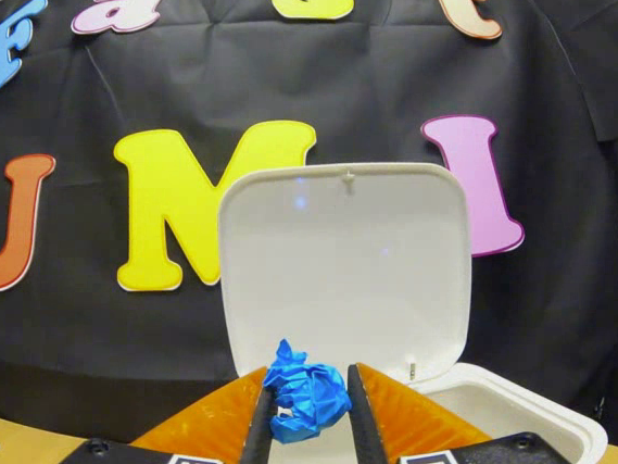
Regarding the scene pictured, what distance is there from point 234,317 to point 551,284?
60.3 centimetres

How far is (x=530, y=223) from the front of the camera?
1.889 ft

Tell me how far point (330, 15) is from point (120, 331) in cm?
77.9

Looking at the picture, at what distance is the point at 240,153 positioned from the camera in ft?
1.775

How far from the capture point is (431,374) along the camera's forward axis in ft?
0.786

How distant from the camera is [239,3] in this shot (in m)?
0.583

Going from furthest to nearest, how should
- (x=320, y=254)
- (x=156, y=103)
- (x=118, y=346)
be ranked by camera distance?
(x=156, y=103) > (x=118, y=346) > (x=320, y=254)

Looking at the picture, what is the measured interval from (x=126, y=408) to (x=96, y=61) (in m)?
0.704

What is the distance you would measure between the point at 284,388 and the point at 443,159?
0.557 m

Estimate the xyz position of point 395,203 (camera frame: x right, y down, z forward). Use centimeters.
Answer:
(6.1, -2.2, 23.6)

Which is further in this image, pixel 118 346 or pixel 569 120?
pixel 569 120

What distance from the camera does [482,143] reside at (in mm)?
581

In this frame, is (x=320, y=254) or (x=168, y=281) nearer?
(x=320, y=254)

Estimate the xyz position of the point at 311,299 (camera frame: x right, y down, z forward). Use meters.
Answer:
(0.001, 0.052, 0.233)

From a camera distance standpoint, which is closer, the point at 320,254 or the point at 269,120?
the point at 320,254

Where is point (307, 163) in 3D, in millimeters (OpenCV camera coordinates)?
(-2, -126, 554)

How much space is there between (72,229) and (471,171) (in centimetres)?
69.7

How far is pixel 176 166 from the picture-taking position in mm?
520

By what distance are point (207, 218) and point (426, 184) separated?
0.362 metres

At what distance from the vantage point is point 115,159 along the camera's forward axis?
1.661 feet

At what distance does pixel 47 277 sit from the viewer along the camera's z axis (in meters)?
0.439

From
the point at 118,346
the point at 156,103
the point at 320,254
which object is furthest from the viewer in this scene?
the point at 156,103

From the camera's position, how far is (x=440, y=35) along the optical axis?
0.615 metres
